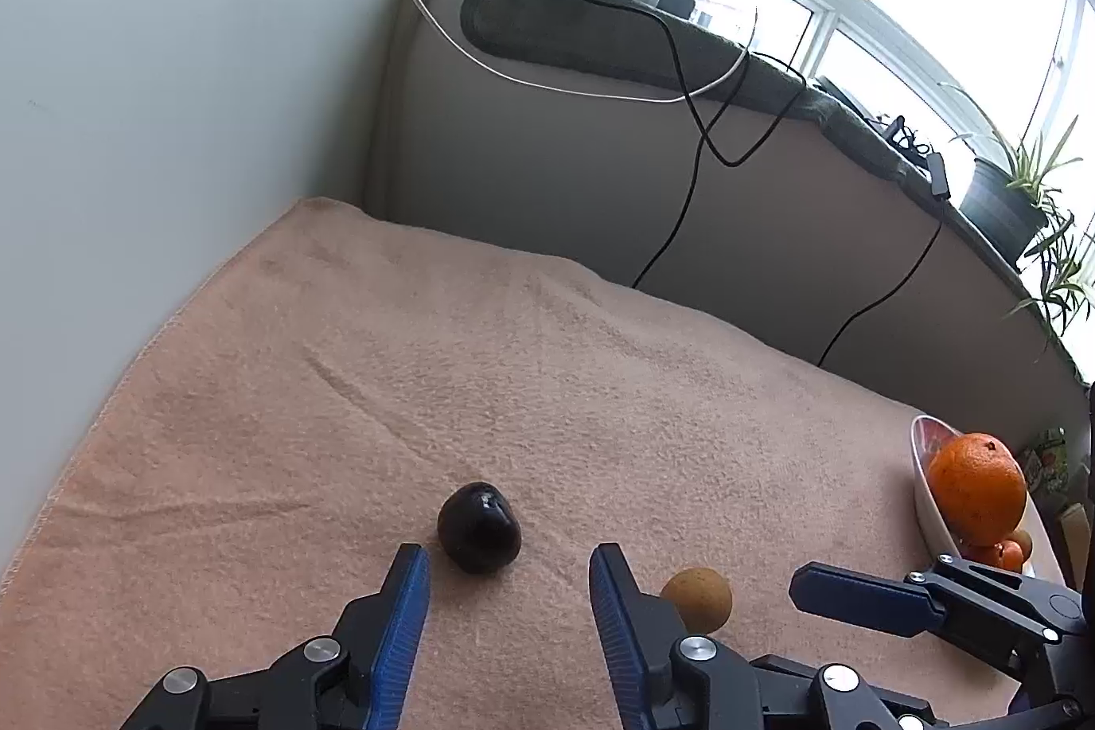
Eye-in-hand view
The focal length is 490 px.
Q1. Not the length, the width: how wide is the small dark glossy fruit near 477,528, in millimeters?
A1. roughly 23mm

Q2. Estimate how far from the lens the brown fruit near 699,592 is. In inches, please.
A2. roughly 5.5in

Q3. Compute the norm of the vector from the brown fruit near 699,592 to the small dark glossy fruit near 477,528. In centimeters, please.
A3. roughly 7.2cm

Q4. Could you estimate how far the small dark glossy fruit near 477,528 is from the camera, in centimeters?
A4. roughly 13.7cm

